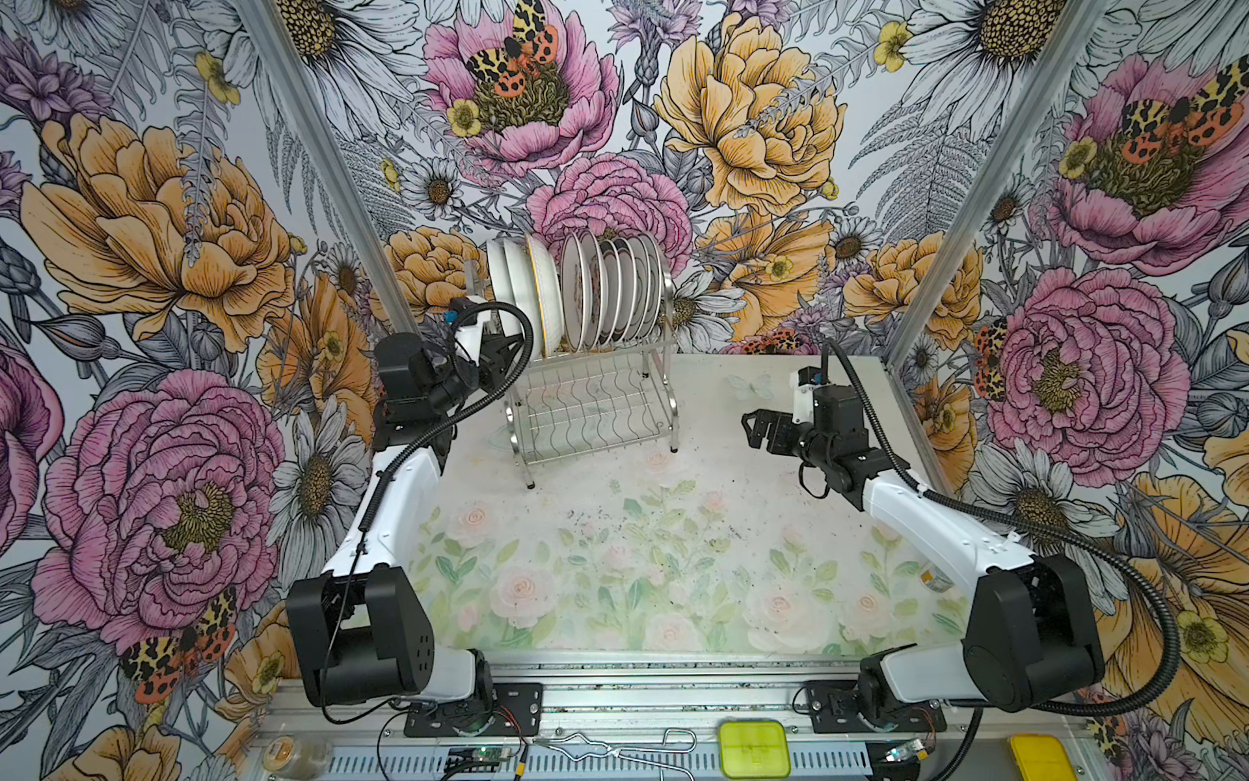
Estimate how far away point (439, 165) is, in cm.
91.1
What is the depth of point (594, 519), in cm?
96.5
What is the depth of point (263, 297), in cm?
74.5
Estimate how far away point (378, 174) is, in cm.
91.9
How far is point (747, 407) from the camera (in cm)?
111.1
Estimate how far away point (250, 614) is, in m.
0.72
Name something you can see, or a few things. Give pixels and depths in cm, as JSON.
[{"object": "green square lid box", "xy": [762, 741], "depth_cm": 72.8}]
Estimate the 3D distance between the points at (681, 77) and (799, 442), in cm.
62.5
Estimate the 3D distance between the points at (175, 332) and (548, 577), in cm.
63.7
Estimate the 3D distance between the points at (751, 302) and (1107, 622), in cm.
81.9
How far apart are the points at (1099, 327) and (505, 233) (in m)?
1.02
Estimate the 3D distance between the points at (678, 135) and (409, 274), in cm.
63.9
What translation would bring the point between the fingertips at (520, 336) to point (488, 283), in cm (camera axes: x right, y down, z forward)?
-3.0, -6.7, -6.2
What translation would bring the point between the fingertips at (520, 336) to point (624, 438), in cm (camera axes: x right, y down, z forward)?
15.6, 17.7, 25.3
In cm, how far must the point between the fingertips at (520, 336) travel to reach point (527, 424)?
34.8
